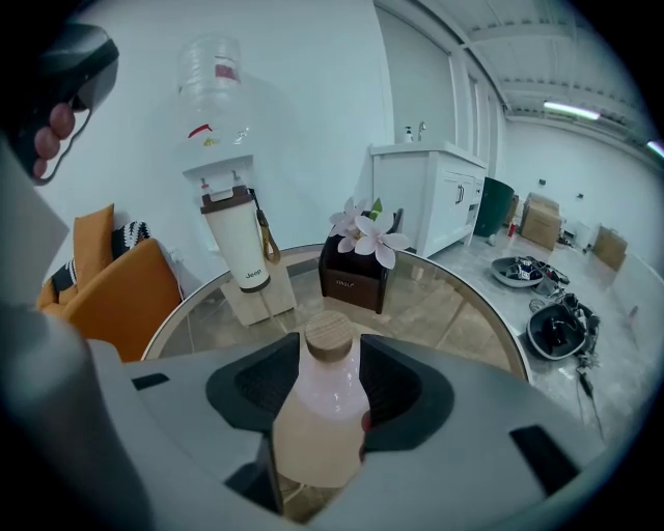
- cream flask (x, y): (240, 245)
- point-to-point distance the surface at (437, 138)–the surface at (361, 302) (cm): 215.2
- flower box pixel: (355, 272)
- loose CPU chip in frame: 0
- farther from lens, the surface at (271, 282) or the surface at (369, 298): surface at (271, 282)
